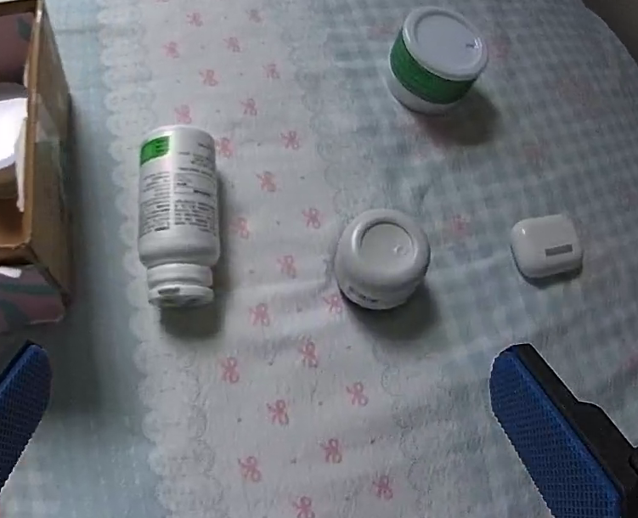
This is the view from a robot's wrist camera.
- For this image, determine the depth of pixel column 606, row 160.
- 0.409 m
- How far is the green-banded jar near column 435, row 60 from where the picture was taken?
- 0.347 m
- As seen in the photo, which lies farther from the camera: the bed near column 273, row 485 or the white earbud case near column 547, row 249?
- the white earbud case
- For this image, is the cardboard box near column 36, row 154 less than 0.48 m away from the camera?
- yes
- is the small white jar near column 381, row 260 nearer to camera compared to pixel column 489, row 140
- yes
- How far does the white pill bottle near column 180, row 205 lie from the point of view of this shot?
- 0.291 m
